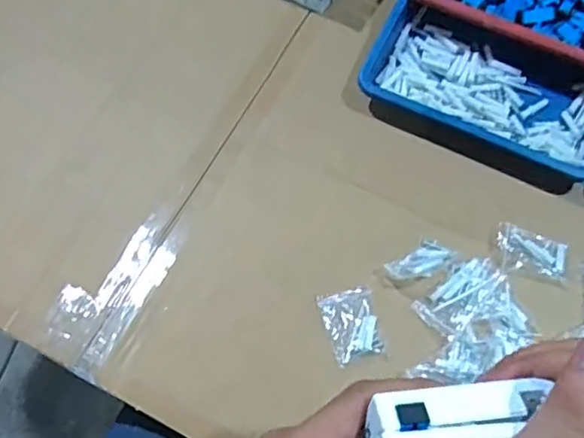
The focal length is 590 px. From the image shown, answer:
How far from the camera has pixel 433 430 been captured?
0.240m

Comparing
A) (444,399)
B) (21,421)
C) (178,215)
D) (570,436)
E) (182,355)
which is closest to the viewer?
(570,436)

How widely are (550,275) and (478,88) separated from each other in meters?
0.195

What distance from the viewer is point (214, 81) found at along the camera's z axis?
2.018 ft

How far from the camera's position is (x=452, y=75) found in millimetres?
587

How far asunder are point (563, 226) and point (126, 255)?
40.0 centimetres

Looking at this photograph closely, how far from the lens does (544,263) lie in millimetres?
513

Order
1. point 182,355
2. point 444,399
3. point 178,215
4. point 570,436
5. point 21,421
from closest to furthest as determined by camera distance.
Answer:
1. point 570,436
2. point 444,399
3. point 182,355
4. point 178,215
5. point 21,421

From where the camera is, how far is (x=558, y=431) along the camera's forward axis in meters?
0.226

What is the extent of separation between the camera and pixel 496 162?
1.915 ft

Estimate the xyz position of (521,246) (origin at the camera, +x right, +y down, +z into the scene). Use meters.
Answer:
(0.203, 0.024, 0.519)

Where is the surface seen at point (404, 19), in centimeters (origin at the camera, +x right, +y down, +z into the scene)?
(11.5, -20.3, 59.9)

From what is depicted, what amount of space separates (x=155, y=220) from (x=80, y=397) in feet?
2.502

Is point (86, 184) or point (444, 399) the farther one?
point (86, 184)

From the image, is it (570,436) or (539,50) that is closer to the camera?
(570,436)

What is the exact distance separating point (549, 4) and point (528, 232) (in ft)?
0.728

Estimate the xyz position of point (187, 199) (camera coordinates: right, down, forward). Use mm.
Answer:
(-101, -19, 565)

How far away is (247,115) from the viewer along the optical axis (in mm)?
602

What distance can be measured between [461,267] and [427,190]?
9.3cm

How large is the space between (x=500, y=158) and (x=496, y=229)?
85mm

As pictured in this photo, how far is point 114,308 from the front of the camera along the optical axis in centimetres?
52.0

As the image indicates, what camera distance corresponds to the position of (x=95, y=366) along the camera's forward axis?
1.626 ft

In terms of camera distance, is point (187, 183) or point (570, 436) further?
point (187, 183)
